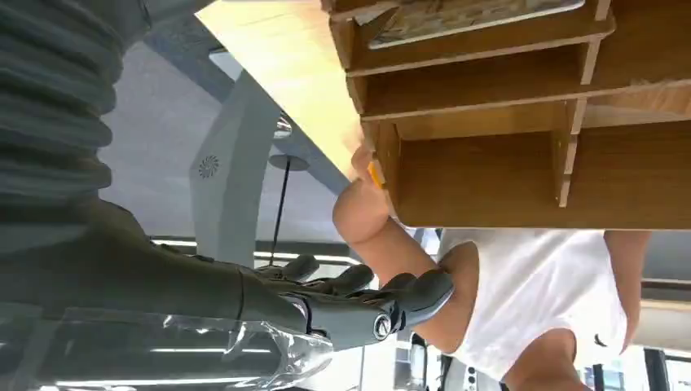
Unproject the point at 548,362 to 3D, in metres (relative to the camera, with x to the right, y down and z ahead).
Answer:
(0.363, 0.296, 0.625)

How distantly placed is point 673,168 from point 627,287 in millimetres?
642

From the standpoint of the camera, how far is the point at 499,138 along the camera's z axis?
22.5cm

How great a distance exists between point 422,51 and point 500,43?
3.2 centimetres

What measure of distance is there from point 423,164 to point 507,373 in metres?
0.60

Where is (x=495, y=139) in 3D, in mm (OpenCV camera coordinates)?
(96, -37, 226)

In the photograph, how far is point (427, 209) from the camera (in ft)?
0.74

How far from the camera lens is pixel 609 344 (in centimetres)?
68.0

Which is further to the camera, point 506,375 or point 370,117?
point 506,375

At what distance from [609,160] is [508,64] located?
0.09m

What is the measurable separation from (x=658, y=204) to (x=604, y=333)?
648 millimetres

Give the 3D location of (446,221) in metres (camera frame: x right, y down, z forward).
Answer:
(0.062, 0.015, 0.218)

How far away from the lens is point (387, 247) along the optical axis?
0.58 m

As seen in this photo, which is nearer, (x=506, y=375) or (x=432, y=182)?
(x=432, y=182)

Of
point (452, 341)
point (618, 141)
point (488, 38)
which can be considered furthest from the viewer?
point (452, 341)

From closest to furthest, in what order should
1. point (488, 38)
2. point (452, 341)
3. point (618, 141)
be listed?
point (488, 38)
point (618, 141)
point (452, 341)

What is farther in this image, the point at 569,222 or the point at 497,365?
the point at 497,365

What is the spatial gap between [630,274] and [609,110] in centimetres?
66.2

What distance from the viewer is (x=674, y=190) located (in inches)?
7.15

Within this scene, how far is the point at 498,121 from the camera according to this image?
0.22 meters

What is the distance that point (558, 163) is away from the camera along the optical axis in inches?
7.57

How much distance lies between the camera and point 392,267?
0.59 m

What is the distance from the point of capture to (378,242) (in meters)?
0.57
